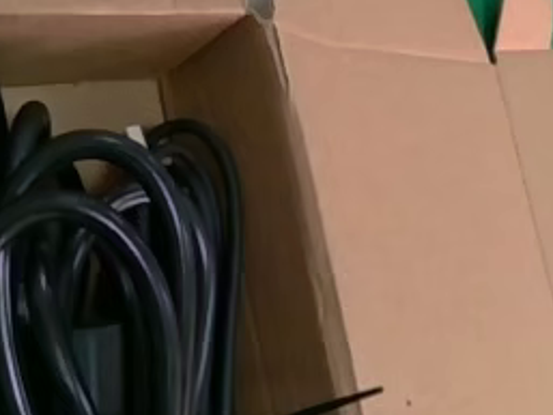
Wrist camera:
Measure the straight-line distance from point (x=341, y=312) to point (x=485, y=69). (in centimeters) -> ~17.2 cm
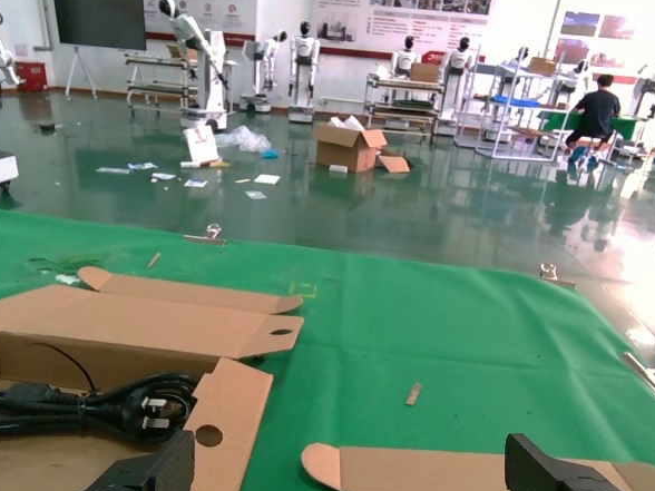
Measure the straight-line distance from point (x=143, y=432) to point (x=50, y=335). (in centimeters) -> ~13.5 cm
